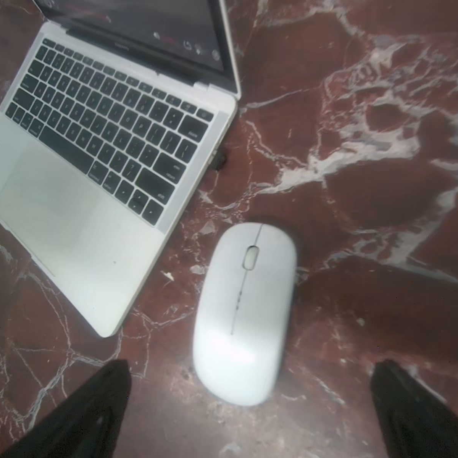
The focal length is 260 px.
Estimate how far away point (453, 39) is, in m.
0.174
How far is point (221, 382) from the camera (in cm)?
16.1
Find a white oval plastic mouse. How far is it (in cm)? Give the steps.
Position in the image: (246, 313)
Opposite edges: (197, 305), (288, 321)
Span in the image = sqrt((288 - 197)^2 + (321 - 305)^2) = 92 px
Physical span ≈ 6.0 cm
Depth = focal length * physical span / span in the image = 260 * 6.0 / 92 = 17.0 cm
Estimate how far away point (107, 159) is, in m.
0.245
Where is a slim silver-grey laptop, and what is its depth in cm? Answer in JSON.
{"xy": [58, 207], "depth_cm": 25.6}
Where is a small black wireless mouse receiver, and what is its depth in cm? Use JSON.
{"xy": [220, 158], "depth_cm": 20.4}
